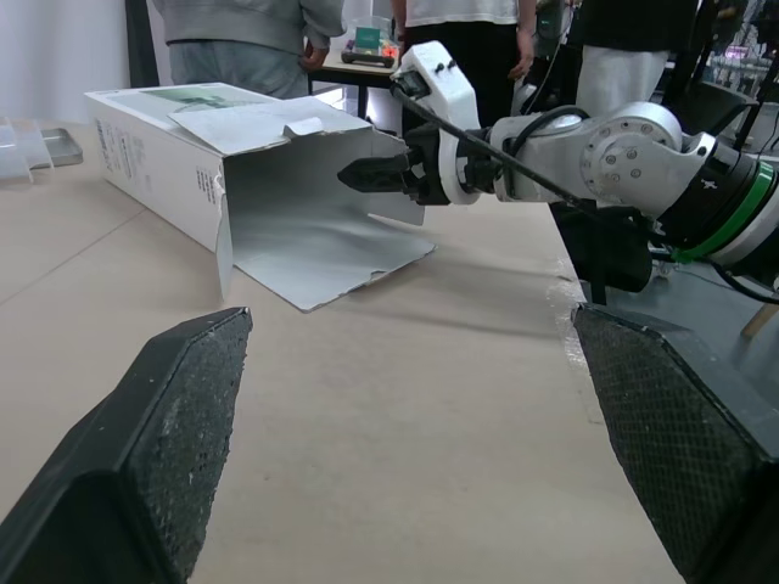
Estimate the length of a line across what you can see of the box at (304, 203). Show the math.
True size ≈ 32.0 cm
Opposite edges: (103, 173), (421, 221)
Apparent size = √((421 - 103)² + (221 - 173)²) = 322 px
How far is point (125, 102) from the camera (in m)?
0.42
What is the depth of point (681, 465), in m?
0.07
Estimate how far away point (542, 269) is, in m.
0.39
